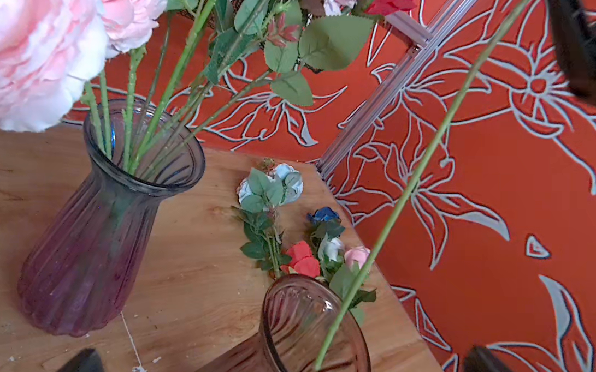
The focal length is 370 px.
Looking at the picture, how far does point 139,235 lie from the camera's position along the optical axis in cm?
33.1

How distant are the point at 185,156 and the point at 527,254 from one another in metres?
0.67

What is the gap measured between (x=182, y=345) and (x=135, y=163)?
246 mm

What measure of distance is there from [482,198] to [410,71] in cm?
31.3

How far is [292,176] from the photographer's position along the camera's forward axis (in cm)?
73.1

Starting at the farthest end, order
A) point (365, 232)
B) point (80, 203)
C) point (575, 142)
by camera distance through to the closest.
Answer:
point (365, 232), point (575, 142), point (80, 203)

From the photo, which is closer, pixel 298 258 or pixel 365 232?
pixel 298 258

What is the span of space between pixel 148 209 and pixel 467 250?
67.4 centimetres

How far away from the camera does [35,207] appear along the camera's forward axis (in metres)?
0.43

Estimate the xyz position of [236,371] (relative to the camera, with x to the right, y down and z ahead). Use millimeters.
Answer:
(-50, 138, 304)

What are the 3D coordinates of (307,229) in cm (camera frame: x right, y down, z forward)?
(1.9, 8.1, 76.5)

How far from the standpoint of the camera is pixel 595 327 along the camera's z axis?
643mm

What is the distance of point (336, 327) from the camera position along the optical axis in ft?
0.99

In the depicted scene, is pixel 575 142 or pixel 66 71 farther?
pixel 575 142

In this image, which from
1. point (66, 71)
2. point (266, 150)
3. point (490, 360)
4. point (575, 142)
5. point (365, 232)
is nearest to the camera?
point (490, 360)

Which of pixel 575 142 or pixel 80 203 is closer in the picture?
pixel 80 203

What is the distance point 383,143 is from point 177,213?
1.803 feet

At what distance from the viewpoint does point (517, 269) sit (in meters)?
0.72

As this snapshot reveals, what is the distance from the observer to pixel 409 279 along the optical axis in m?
0.86

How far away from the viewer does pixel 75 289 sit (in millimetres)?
332

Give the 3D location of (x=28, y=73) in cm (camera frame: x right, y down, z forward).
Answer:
(-9.2, -3.6, 11.8)

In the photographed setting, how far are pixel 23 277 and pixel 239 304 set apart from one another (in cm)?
27.0

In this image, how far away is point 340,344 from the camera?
1.020 ft
